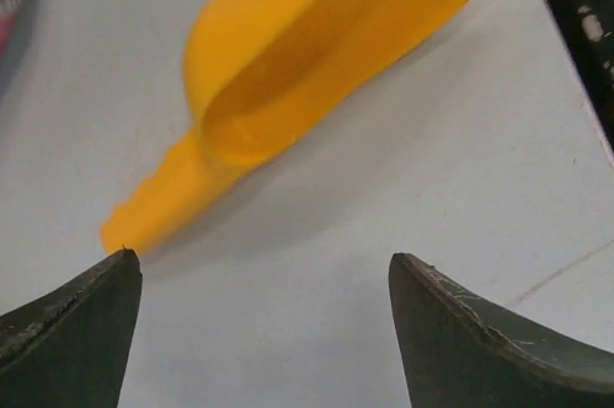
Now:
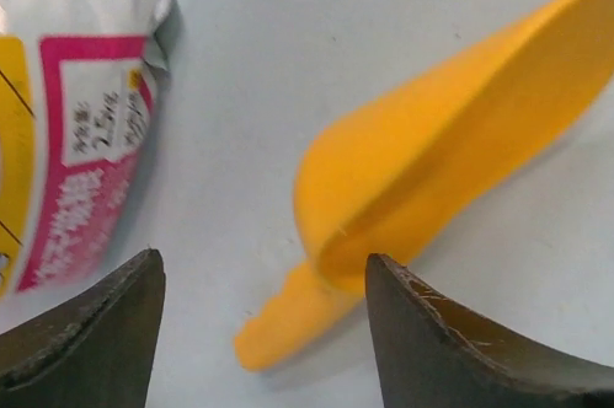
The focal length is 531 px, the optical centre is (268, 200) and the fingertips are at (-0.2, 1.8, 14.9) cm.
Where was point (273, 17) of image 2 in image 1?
out of view
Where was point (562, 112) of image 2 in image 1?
out of view
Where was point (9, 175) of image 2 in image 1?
out of view
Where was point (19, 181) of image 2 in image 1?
out of view
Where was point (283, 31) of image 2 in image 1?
out of view
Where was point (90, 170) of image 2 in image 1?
out of view
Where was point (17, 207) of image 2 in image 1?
out of view
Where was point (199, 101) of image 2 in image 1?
out of view
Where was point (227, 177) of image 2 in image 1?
[110, 58]
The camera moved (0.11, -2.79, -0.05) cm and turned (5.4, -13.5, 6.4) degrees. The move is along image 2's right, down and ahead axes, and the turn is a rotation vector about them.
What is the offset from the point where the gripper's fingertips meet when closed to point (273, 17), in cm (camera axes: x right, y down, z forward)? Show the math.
Match in image 1: out of view, so can't triangulate
Depth by eye ≈ 23.6 cm
Right of the camera = (x - centre x) * depth / focal length = (273 - 268) * 23.6 / 531 = 0.2 cm
Down from the camera = (y - centre y) * depth / focal length = (17 - 200) * 23.6 / 531 = -8.1 cm
From the fingertips = (right, down, depth) - fingertips = (0.2, -8.1, 23.6) - (-0.2, 1.8, 14.9) = (0.4, -9.9, 8.7) cm
If I closed now, would that point be between the fingertips? no
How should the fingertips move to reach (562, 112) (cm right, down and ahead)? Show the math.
Match in image 1: out of view, so can't triangulate
Depth by eye ≈ 13.5 cm
Right of the camera = (x - centre x) * depth / focal length = (562 - 268) * 13.5 / 531 = 7.5 cm
Down from the camera = (y - centre y) * depth / focal length = (112 - 200) * 13.5 / 531 = -2.2 cm
From the fingertips = (right, down, depth) - fingertips = (7.5, -2.2, 13.5) - (-0.2, 1.8, 14.9) = (7.7, -4.0, -1.4) cm
If I closed now, would that point be between the fingertips? no
